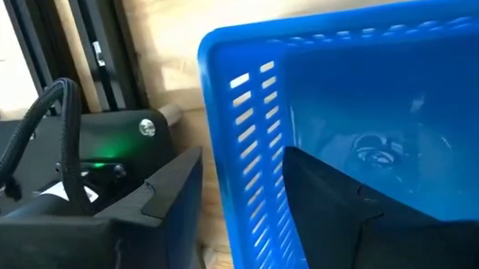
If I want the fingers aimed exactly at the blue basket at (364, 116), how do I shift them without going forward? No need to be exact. Needs 2 inches to the right and 0 inches up to point at the blue basket at (364, 116).
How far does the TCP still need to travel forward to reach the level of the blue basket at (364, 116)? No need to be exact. Close to 1 inch.
